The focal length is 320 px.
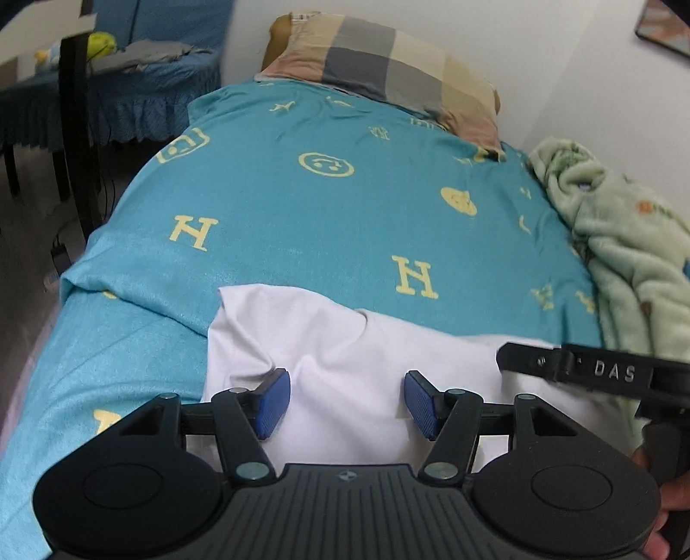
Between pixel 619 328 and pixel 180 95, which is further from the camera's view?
pixel 180 95

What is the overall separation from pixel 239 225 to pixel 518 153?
1.022m

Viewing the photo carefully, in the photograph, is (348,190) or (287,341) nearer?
(287,341)

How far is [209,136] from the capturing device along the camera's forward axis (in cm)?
39.1

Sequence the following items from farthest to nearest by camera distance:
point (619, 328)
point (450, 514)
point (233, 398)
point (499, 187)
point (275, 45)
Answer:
1. point (275, 45)
2. point (499, 187)
3. point (619, 328)
4. point (233, 398)
5. point (450, 514)

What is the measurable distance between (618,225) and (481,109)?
60.0 cm

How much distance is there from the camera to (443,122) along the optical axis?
0.761 metres

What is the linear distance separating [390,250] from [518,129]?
1247mm

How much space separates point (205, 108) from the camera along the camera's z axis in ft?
1.729

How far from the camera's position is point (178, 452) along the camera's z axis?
0.060 meters

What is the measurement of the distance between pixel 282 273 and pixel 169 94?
775mm

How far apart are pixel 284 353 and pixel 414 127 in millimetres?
667

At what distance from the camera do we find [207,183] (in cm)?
31.8

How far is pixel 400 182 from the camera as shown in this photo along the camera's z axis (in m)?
0.444

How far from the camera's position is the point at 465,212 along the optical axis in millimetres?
452

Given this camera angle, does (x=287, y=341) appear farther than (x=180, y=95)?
No

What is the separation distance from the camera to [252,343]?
147 millimetres

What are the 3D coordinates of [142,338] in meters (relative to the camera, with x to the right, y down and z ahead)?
(-0.136, 0.026, 0.180)

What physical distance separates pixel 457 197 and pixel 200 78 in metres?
0.755

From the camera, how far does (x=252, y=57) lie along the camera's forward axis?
900 mm

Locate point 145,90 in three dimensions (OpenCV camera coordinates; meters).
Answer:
(-0.538, -0.558, 0.589)

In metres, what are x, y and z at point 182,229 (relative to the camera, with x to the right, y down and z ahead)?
(-0.150, -0.064, 0.259)

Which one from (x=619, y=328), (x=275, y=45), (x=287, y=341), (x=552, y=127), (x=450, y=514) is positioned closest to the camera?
(x=450, y=514)
